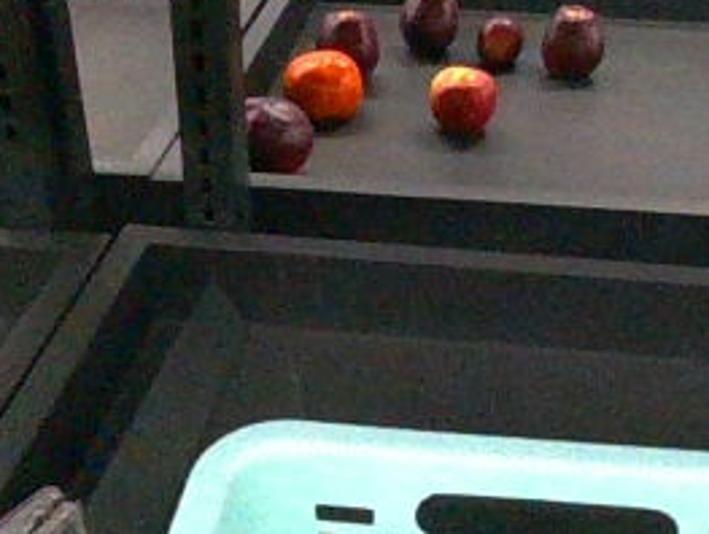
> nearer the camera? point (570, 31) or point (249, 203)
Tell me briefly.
Should be point (249, 203).
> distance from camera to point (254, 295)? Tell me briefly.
Its depth is about 0.84 m.
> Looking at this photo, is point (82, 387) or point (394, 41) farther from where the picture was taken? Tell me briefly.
Point (394, 41) is deeper.
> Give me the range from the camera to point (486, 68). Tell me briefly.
Depth: 1.39 m.
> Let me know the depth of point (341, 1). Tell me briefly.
Approximately 1.57 m.
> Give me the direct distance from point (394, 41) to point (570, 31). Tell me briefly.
It's about 0.26 m.
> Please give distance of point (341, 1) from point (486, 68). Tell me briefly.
0.29 m
